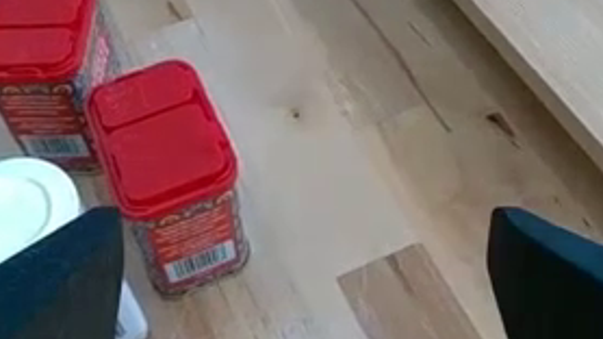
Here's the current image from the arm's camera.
Query: To get to the red-lidded jar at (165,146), does the lid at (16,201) need to travel up or down in the frame?
Result: Up
Query: The camera is staying still. Which way should the red-lidded jar move so it's centred from side to side in the photo?
Result: Right
Query: On the image's horizontal axis, does the red-lidded jar fall left or right of the lid?
Result: Right
